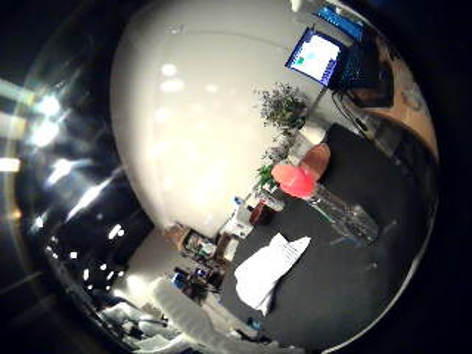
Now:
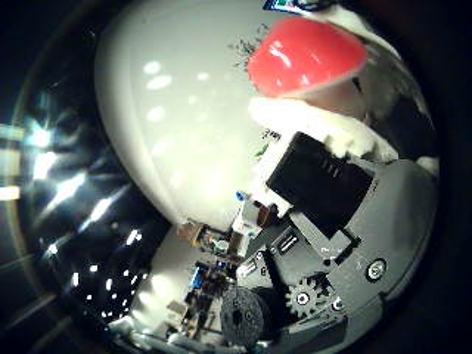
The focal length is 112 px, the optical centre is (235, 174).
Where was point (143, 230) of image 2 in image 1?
[127, 227]
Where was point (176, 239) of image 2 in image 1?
[158, 242]
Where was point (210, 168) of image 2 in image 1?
[211, 175]
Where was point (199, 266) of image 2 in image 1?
[178, 271]
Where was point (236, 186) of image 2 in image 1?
[232, 193]
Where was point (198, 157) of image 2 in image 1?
[203, 164]
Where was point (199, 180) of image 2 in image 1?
[199, 185]
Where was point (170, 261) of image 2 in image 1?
[147, 265]
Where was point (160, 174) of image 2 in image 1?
[159, 174]
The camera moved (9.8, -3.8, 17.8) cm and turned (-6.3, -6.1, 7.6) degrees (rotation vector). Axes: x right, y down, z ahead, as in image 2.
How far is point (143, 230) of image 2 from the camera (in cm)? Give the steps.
Same point in image 1: (127, 227)
Lens distortion: too large to triangulate
Depth by eye ≈ 372.6 cm
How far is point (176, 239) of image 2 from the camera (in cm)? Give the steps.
Same point in image 1: (158, 242)
Lens distortion: too large to triangulate
Depth by eye ≈ 511.5 cm
